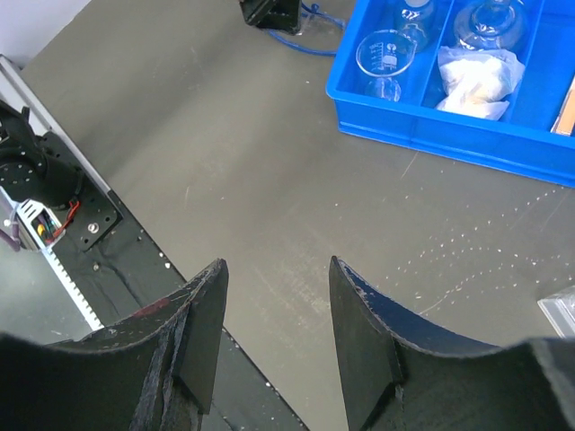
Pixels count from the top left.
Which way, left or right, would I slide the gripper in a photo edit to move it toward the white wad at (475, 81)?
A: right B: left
A
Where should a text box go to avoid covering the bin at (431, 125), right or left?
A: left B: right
A
